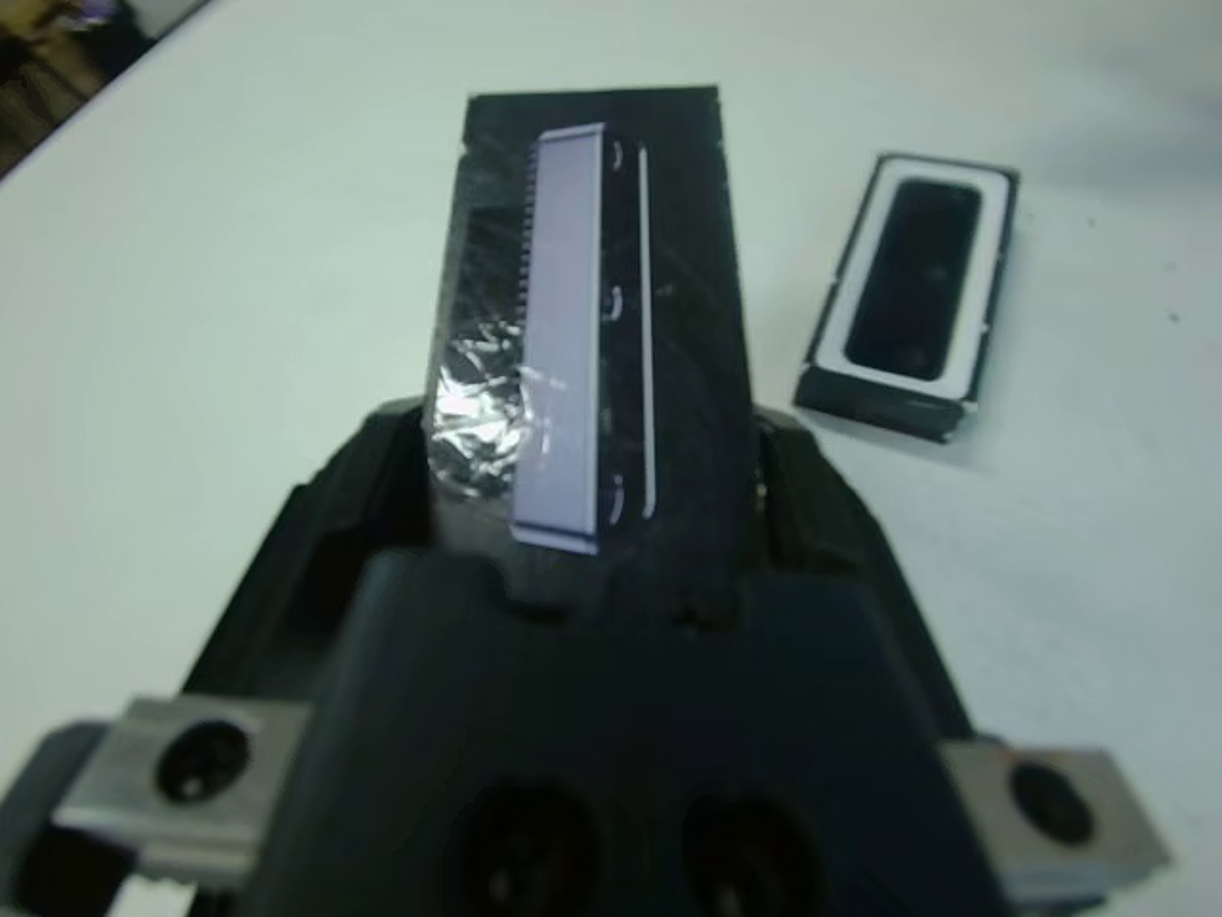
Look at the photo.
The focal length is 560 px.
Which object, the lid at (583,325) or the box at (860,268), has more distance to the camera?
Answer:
The box lies farther out.
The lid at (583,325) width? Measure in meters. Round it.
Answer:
I'd put it at 0.05 meters.
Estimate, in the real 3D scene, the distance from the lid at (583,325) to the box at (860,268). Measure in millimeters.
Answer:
roughly 144 millimeters
